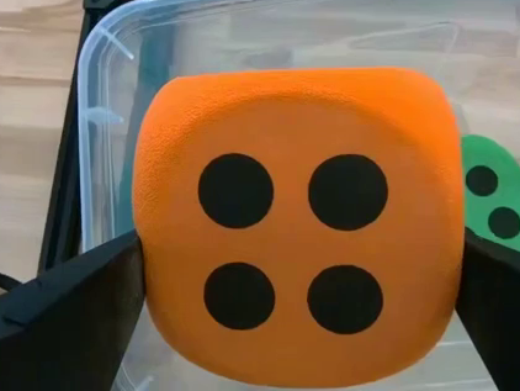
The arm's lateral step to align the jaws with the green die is 0.12 m right.
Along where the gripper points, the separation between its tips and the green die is 0.10 m.
